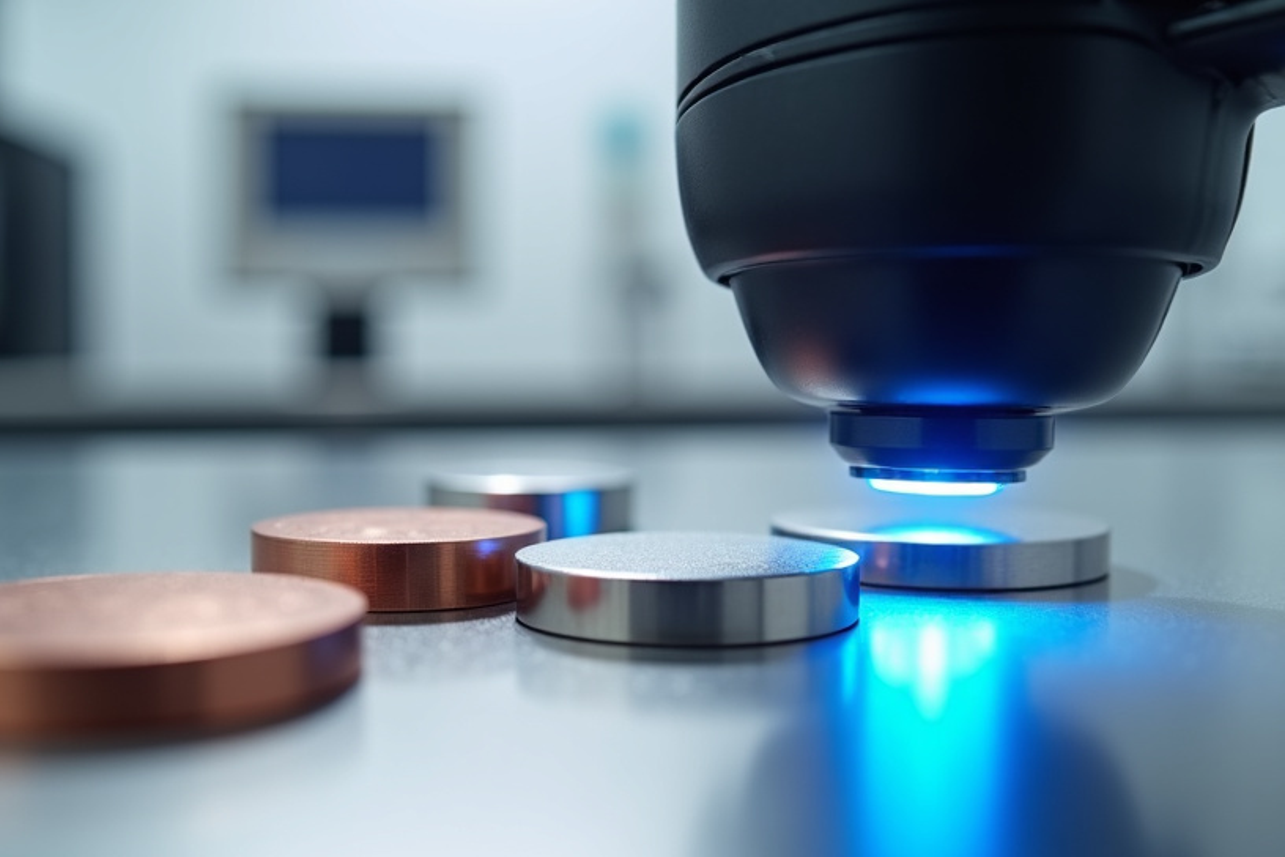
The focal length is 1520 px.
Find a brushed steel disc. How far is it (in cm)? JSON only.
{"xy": [962, 549], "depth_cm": 15.0}
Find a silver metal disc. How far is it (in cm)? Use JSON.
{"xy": [685, 588], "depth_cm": 12.4}
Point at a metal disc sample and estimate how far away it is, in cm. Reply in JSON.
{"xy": [120, 651], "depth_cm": 10.1}
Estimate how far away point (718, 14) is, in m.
0.140
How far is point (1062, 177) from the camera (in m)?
0.124
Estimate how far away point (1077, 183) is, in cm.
12.4
